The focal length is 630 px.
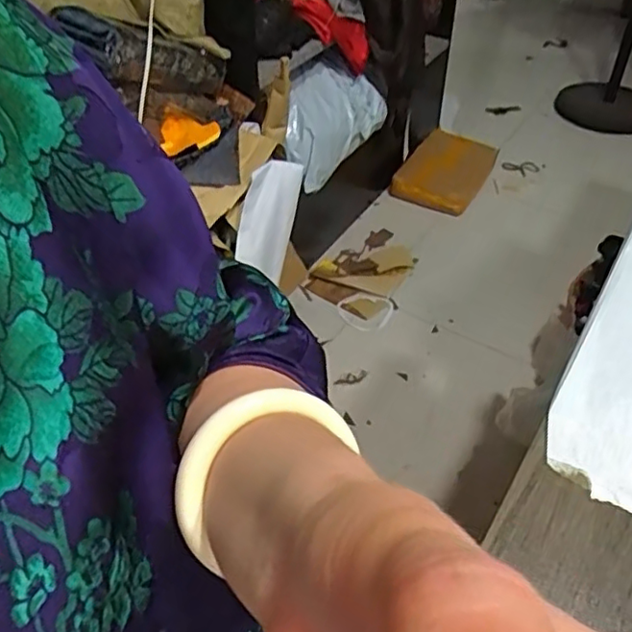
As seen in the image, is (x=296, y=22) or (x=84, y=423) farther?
(x=296, y=22)

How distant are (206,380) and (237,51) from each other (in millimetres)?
929

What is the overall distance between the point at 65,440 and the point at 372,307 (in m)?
1.345

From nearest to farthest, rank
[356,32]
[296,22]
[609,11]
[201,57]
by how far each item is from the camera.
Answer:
1. [201,57]
2. [296,22]
3. [356,32]
4. [609,11]

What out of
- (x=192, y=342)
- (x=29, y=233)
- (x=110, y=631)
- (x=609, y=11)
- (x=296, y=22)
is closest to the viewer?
(x=29, y=233)

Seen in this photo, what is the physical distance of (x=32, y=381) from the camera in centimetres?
21.1

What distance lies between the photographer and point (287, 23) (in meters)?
1.136

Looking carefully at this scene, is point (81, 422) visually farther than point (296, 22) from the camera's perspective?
No

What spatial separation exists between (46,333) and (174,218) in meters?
0.093

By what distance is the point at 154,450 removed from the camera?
25.2 cm

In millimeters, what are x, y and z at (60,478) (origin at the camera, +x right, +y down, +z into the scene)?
(-87, 56, 214)

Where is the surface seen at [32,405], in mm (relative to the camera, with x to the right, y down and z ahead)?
(-96, 30, 212)

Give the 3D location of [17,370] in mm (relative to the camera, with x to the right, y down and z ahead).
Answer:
(-100, 18, 210)

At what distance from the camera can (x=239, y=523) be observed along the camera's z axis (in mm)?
206

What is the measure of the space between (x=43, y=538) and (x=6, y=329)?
7.1cm

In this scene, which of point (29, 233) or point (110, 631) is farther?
point (110, 631)

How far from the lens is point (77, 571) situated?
0.216 metres

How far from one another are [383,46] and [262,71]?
34.7 cm

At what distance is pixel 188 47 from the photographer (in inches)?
40.29

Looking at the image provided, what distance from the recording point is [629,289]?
1.767 feet

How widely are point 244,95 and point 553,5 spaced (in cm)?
140.9

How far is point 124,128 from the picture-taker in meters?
0.268

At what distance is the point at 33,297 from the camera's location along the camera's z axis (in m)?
0.209
